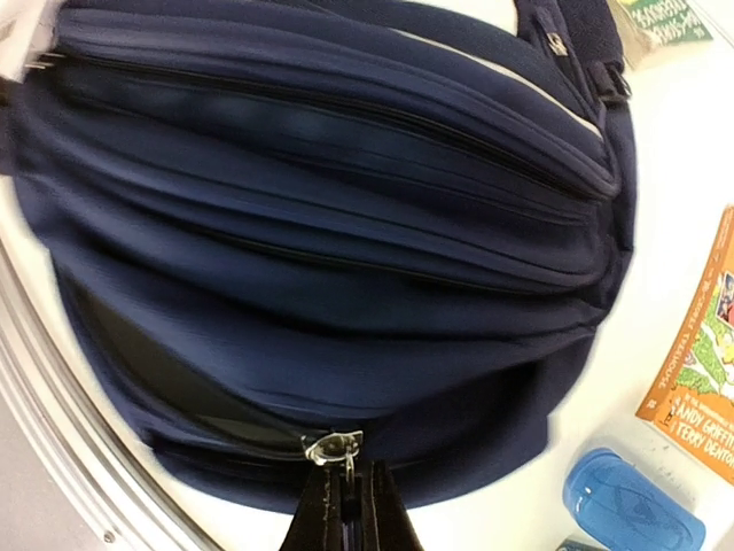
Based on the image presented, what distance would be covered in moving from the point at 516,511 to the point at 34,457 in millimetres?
420

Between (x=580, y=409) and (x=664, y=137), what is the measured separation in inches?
9.17

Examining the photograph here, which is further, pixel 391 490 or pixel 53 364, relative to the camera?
pixel 53 364

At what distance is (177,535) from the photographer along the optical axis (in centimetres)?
24.5

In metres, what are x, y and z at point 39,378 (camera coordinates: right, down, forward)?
(-0.287, 0.091, 0.267)

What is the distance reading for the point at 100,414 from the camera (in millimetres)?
268

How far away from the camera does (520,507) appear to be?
0.235 metres

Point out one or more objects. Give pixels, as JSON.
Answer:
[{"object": "orange book", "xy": [700, 402]}]

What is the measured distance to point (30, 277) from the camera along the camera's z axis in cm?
28.8

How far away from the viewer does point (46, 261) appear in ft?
0.944

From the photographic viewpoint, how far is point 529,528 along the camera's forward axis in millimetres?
232

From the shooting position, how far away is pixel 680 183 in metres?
0.244

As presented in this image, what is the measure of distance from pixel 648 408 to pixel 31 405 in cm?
51.3

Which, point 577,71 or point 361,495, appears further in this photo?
point 577,71

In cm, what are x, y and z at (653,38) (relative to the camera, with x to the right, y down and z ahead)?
(24.7, -19.9, 22.5)

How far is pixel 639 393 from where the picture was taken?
23.4 cm

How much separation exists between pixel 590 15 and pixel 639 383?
278 mm

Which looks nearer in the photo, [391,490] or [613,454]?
[391,490]
